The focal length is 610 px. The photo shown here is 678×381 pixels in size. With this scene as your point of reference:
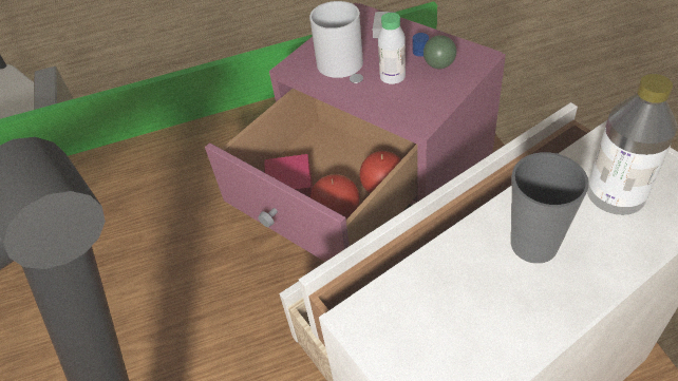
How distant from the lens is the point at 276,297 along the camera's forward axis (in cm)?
117.6

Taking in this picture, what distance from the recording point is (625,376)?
99.6 cm

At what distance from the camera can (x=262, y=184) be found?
37.89 inches

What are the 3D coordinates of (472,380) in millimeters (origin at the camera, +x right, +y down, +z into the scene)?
(130, 184, 598)

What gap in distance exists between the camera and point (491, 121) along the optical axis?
1.162m

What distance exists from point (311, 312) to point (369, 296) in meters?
0.104

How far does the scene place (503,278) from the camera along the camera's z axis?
669mm

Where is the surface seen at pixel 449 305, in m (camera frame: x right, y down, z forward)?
(0.117, 0.122, 0.654)

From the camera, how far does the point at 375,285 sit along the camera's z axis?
67.8 centimetres

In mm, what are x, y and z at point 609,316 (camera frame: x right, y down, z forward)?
(284, 132, 643)

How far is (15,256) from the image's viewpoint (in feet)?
1.463

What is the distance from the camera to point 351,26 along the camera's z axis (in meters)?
1.001

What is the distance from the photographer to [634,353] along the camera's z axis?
90.3cm
